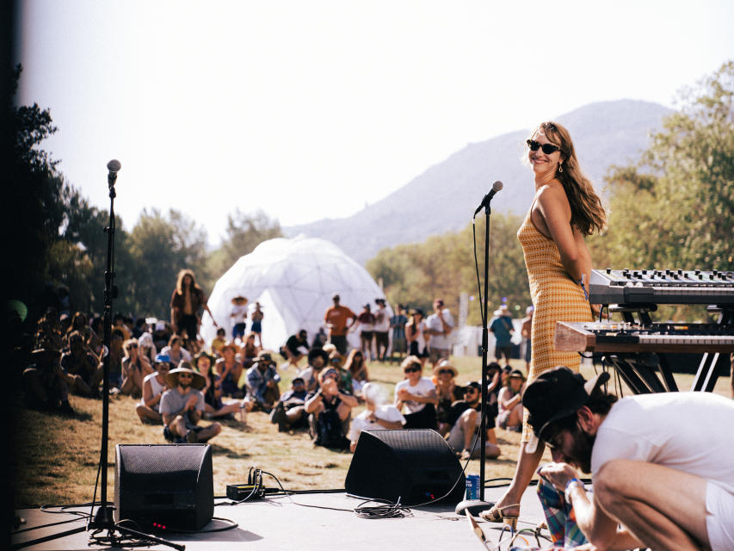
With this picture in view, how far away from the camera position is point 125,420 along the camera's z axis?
9.95 metres

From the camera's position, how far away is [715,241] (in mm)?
28438

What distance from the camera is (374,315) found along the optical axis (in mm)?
19749

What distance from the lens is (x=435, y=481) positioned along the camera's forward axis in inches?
199

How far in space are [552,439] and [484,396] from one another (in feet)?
6.64

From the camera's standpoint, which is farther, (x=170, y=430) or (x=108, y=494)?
(x=170, y=430)

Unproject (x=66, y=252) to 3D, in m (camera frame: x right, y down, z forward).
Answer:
(-5.02, -0.38, 13.13)

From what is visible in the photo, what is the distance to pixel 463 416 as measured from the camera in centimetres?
859

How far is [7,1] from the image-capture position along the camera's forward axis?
18.4ft

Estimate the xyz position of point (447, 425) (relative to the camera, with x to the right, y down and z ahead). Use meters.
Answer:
(0.94, 1.74, 9.06)

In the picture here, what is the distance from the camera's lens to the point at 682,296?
3607 mm

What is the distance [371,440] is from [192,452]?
122cm

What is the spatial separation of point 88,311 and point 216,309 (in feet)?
44.1

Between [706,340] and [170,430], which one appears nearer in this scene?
[706,340]

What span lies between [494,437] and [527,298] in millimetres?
55949

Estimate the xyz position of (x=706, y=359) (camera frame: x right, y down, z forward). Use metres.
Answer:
(1.84, 0.46, 4.22)

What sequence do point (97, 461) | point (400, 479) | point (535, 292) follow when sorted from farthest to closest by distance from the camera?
point (97, 461)
point (400, 479)
point (535, 292)

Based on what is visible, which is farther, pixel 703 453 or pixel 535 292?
pixel 535 292

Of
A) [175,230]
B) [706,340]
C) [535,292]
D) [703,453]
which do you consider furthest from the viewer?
[175,230]

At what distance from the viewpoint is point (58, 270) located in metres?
12.9

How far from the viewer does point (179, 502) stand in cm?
432

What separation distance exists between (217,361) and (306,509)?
857 cm

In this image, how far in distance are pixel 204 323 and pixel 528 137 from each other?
26300 millimetres
